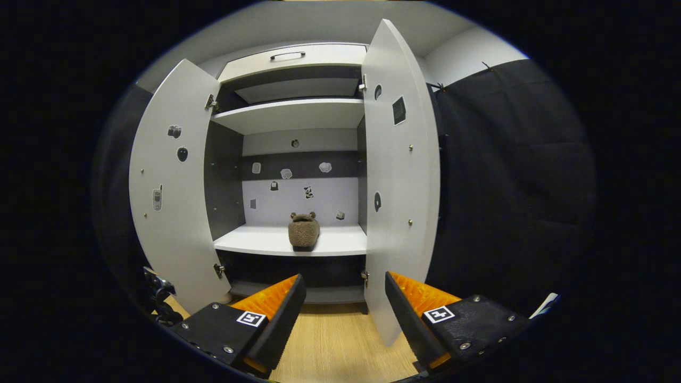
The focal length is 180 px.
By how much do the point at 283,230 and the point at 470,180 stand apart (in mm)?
1009

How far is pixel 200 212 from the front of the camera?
0.36 meters

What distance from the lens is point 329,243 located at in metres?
0.49

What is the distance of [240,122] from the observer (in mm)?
475

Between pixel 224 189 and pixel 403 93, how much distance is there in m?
0.64

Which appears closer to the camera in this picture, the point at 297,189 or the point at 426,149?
the point at 426,149

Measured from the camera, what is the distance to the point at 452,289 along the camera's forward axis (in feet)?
2.49

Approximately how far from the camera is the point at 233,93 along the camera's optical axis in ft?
1.48

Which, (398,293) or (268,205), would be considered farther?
(268,205)

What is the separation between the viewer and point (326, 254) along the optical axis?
0.43 m

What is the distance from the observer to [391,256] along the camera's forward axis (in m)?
0.26

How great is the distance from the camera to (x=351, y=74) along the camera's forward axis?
45.6 centimetres

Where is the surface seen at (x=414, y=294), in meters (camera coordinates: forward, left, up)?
(0.098, -0.054, -0.083)

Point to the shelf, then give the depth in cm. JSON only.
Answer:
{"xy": [337, 241], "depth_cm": 51.0}

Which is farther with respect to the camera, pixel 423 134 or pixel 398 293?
pixel 423 134

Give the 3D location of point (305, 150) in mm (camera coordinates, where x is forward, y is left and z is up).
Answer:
(699, 154, 223)

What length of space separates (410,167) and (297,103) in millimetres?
408

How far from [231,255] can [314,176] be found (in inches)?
19.84
